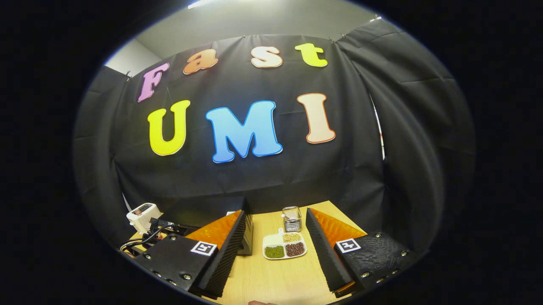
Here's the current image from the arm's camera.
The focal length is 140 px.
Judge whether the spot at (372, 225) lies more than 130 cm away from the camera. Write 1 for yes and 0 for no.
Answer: 0
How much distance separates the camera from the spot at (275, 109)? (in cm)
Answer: 64.1 cm
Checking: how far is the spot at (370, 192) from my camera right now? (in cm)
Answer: 67.2 cm
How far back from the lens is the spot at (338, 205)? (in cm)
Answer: 71.5 cm
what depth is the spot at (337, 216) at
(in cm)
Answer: 54.9 cm
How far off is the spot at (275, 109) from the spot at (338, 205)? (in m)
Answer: 0.726 m
